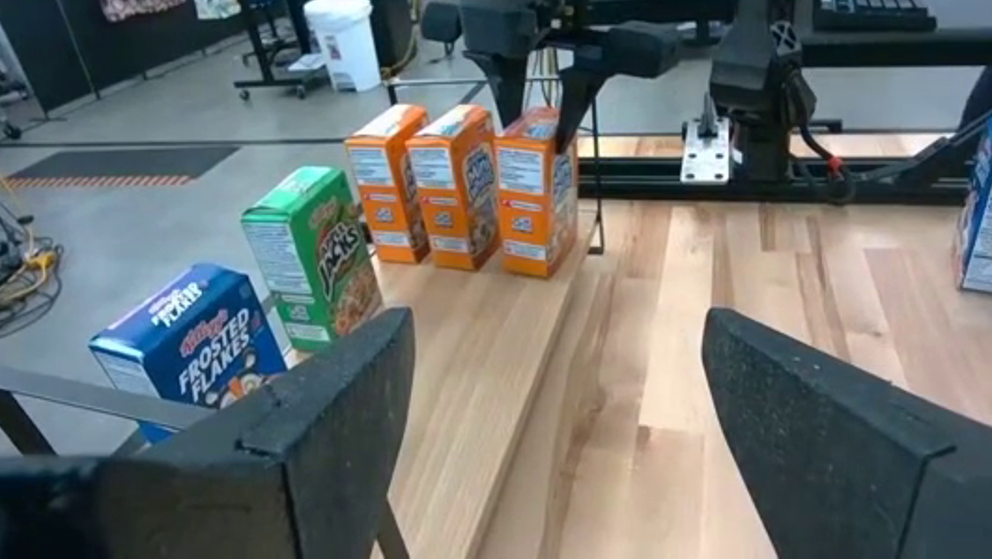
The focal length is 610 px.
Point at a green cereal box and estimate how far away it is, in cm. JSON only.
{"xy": [303, 232], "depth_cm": 40.8}
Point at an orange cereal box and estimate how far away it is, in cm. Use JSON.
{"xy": [449, 146], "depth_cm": 47.1}
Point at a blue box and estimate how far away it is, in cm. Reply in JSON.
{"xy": [187, 352], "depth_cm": 30.8}
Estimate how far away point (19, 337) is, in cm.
220.3
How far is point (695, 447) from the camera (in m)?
0.394
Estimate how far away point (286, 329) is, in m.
0.451
